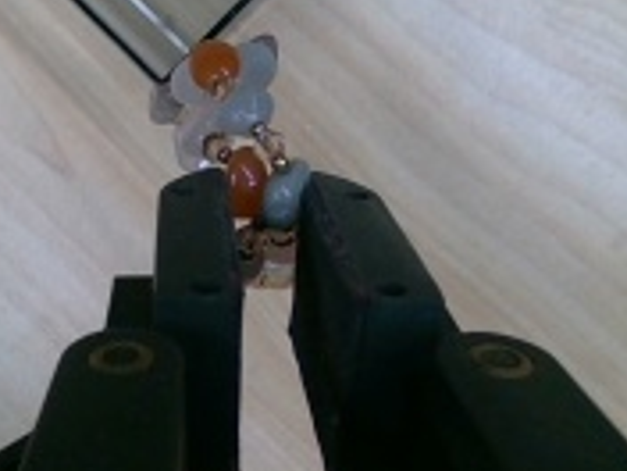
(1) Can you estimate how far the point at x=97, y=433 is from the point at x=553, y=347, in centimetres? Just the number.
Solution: 22.4
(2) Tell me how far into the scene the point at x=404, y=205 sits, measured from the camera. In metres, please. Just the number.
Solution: 0.248
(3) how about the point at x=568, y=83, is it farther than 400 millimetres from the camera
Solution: No.
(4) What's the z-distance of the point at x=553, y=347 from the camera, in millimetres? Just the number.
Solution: 264
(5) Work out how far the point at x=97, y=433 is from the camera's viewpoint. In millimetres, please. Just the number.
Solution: 61
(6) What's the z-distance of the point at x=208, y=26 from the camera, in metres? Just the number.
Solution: 0.229
